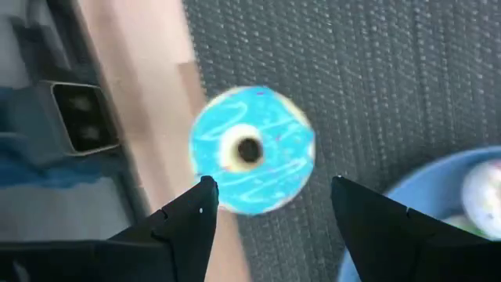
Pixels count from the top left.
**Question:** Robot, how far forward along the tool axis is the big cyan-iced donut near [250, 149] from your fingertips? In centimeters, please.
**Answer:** Estimated 4.0 centimeters.

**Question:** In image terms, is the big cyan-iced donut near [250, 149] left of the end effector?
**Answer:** yes

